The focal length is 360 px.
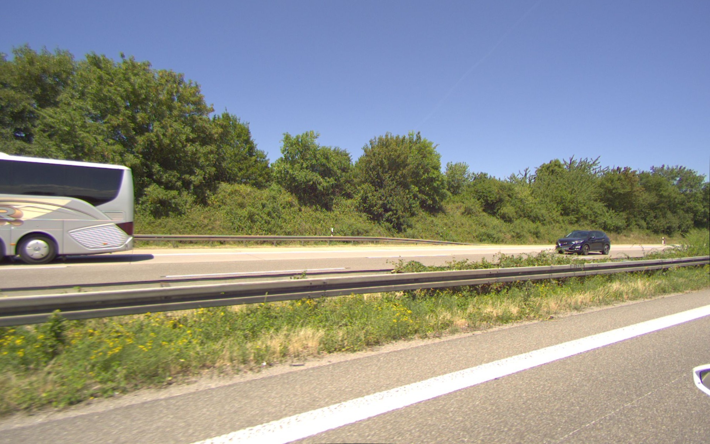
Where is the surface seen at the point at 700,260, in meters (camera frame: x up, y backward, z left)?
(-1.19, -12.49, -11.78)

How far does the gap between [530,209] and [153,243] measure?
44.6 meters

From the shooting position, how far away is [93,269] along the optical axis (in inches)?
444

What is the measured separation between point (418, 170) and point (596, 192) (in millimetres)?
37389

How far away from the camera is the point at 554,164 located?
5906 centimetres

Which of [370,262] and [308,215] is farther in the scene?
[308,215]

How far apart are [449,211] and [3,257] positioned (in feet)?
117

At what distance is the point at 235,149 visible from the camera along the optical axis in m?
31.0

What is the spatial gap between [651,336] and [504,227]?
127ft

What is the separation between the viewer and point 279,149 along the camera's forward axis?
106 ft

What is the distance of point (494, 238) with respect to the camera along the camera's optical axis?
1538 inches

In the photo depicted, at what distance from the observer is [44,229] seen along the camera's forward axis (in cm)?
1239

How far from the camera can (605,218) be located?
54.3m

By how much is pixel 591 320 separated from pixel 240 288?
216 inches

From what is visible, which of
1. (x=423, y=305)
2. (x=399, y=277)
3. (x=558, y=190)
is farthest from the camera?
(x=558, y=190)

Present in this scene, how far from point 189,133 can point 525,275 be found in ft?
82.9

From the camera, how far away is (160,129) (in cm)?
2558

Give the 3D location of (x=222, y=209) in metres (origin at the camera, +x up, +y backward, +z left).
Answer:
(1.05, -27.12, 10.05)

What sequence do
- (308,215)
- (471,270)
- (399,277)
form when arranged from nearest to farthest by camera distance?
(399,277) < (471,270) < (308,215)

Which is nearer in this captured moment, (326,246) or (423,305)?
(423,305)

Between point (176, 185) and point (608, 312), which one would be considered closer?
point (608, 312)

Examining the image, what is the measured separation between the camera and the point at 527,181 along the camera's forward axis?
5301 cm

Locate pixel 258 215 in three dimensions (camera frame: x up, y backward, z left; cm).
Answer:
(70, -2770, 755)
